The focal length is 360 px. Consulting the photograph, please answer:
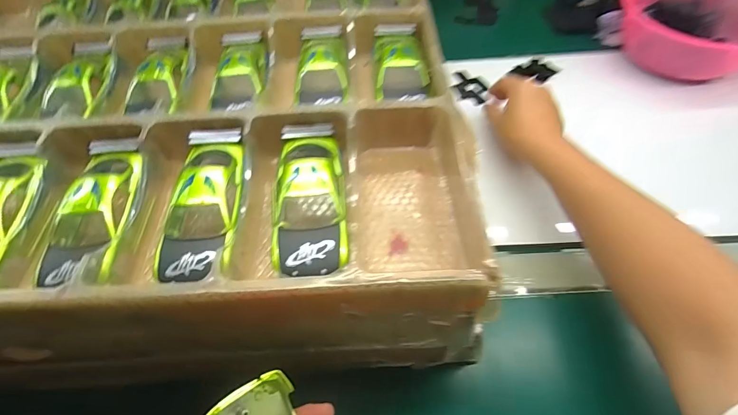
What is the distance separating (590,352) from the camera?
1.154 ft

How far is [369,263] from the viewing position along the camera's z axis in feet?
0.837

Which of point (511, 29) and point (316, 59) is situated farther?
point (511, 29)

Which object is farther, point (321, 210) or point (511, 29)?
point (511, 29)

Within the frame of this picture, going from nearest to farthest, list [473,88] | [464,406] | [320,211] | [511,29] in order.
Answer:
1. [320,211]
2. [464,406]
3. [473,88]
4. [511,29]

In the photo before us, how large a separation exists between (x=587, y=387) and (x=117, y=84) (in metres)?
0.553

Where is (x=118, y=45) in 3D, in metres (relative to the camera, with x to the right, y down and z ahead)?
(-0.255, -0.165, 0.367)

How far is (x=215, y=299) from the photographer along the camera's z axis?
0.668 feet

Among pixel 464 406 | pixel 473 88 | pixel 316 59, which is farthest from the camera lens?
pixel 473 88

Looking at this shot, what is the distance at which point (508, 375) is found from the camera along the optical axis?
39.5 cm

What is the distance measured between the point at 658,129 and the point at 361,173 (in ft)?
1.926

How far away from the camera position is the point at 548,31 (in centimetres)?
67.8

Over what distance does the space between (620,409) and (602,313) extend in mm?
82

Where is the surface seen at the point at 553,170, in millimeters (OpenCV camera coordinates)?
(177, -35, 346)

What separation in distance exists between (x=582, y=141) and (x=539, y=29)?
0.755 ft

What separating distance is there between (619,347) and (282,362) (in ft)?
0.993

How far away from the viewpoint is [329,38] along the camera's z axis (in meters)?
0.381

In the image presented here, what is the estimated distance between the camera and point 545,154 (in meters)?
0.352

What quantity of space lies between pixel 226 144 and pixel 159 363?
0.182 metres

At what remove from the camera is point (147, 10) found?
0.446m

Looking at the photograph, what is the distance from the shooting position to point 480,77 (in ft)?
1.742

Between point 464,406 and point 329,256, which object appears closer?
point 329,256

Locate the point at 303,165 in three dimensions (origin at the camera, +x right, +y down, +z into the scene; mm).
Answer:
(-48, -31, 265)
